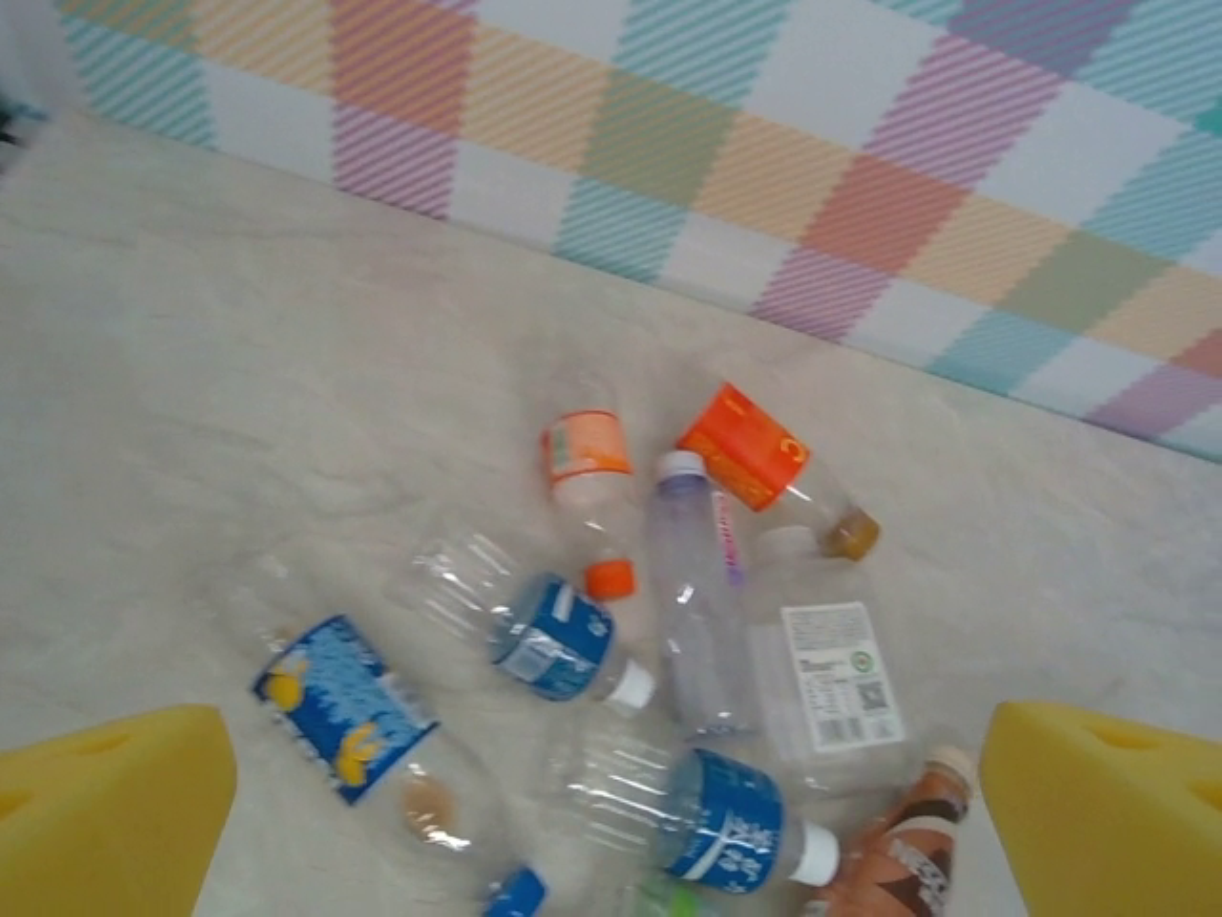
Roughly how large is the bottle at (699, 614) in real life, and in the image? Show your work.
Physical size ≈ 17.7 cm
Opposite edges: (674, 451), (719, 734)
Apparent size = √((719 − 674)² + (734 − 451)²) = 287 px
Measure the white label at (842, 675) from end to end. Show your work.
Physical size ≈ 8.1 cm
Opposite edges: (826, 606), (859, 745)
Apparent size = √((859 − 826)² + (745 − 606)²) = 143 px
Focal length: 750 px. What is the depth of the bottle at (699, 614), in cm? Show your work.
Depth = focal length × physical size ÷ apparent size = 750 × 17.7 ÷ 287 = 46.3 cm
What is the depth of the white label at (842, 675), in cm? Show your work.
Depth = focal length × physical size ÷ apparent size = 750 × 8.1 ÷ 143 = 42.5 cm
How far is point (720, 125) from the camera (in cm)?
49.5
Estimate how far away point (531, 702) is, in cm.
43.6
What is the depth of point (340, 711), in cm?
35.2
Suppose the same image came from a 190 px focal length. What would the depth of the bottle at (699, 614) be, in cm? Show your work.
Depth = focal length × physical size ÷ apparent size = 190 × 17.7 ÷ 287 = 11.7 cm
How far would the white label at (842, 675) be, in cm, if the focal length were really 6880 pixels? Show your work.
Depth = focal length × physical size ÷ apparent size = 6880 × 8.1 ÷ 143 = 389.7 cm
